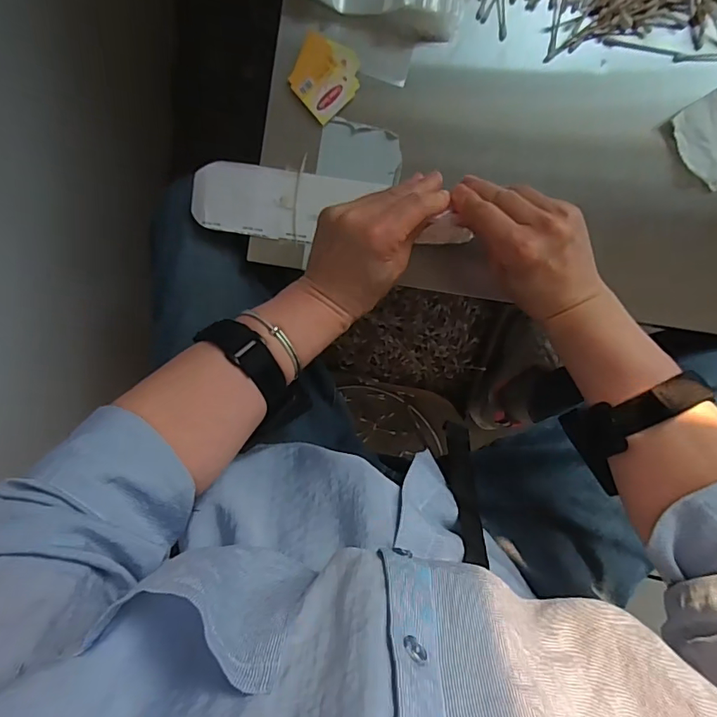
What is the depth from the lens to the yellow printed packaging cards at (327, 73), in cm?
44.1
